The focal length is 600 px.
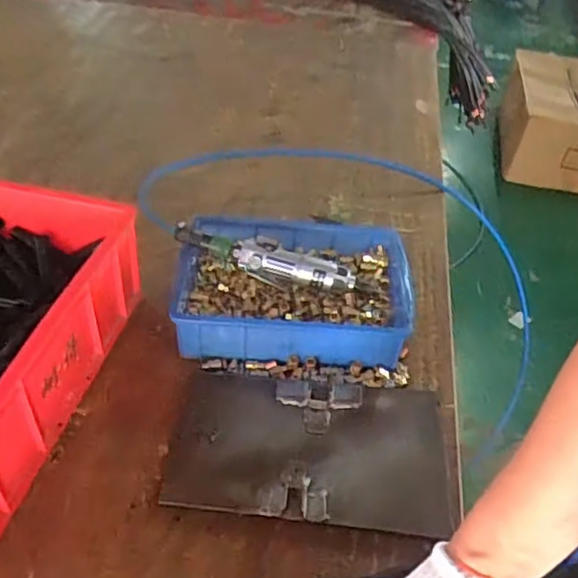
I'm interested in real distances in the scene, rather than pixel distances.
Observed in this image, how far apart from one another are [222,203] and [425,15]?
117.3cm

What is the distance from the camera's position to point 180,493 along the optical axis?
0.62 metres

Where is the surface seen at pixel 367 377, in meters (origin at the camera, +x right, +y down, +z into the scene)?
(0.098, 0.110, 0.748)

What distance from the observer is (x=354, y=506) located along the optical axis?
614 millimetres

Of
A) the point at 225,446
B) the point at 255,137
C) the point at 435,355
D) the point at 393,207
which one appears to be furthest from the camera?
the point at 255,137

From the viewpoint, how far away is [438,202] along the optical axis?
3.541 feet

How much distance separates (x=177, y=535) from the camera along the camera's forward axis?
598 millimetres

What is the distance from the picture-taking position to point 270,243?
790 millimetres

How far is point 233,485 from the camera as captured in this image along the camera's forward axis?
2.063 feet

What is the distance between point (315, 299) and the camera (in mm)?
808

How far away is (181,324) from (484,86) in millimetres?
1437

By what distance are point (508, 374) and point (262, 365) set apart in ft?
3.99

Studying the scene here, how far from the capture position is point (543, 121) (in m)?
2.22

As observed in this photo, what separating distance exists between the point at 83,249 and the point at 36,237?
0.281 feet

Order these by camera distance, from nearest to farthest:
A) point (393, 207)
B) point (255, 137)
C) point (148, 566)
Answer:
1. point (148, 566)
2. point (393, 207)
3. point (255, 137)

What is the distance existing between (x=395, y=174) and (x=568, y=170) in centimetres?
159.9

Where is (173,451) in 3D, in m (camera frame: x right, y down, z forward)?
(-0.125, 0.175, 0.651)

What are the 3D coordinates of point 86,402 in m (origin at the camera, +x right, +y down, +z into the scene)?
(-0.236, 0.132, 0.705)

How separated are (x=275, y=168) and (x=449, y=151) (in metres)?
1.74

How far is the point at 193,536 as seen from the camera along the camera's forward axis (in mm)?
598

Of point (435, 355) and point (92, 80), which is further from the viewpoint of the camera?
point (92, 80)

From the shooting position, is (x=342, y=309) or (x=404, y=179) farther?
(x=404, y=179)
